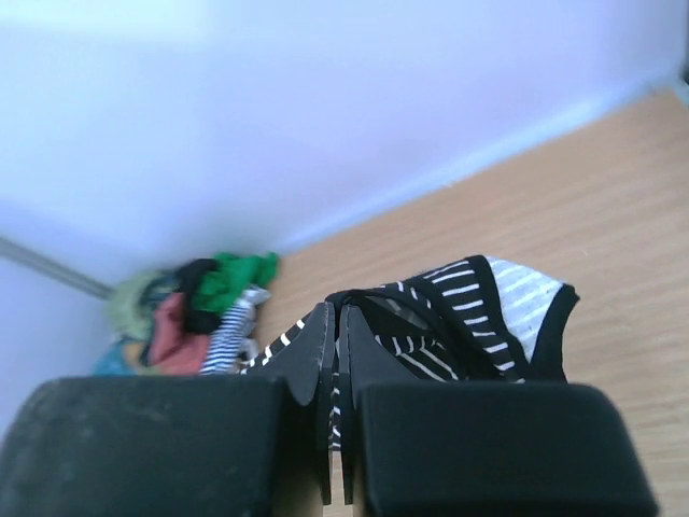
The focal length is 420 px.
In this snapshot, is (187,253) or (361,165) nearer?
(361,165)

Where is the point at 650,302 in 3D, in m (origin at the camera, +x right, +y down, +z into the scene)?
(0.347, 0.050, 0.475)

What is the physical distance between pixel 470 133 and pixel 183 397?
0.706 m

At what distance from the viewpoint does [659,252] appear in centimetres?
49.5

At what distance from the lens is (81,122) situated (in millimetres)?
617

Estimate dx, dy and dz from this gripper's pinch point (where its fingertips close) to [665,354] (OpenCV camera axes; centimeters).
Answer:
(34.3, 8.5, 29.5)

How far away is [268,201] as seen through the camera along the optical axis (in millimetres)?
779

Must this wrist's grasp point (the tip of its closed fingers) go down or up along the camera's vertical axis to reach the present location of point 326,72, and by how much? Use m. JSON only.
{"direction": "up", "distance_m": 0.271}

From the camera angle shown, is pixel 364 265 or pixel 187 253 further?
pixel 187 253

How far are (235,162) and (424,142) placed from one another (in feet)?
1.026

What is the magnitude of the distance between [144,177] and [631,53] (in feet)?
2.505

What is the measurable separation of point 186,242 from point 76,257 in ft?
0.815

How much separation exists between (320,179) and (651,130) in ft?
1.626

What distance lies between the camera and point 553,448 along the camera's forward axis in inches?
1.20

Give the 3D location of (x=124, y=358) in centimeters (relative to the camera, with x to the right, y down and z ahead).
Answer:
(-46.0, 20.8, 86.8)

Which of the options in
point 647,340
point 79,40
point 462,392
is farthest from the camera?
point 79,40

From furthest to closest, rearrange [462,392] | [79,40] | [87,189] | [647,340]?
1. [87,189]
2. [79,40]
3. [647,340]
4. [462,392]

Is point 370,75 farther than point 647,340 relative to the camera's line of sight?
Yes

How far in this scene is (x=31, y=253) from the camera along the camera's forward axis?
860 millimetres

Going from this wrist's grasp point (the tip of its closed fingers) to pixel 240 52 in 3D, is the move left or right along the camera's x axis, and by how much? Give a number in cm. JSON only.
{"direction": "left", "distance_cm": 13.5}

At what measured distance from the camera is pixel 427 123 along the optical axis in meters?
0.653

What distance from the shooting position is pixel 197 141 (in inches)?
25.91

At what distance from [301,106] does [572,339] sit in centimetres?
47.8

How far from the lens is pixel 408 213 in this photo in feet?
2.432

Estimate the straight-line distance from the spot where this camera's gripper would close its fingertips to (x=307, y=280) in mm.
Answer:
652

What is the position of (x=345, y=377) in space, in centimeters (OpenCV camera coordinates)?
(0.0, 2.3, 8.0)

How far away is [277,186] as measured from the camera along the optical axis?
749 millimetres
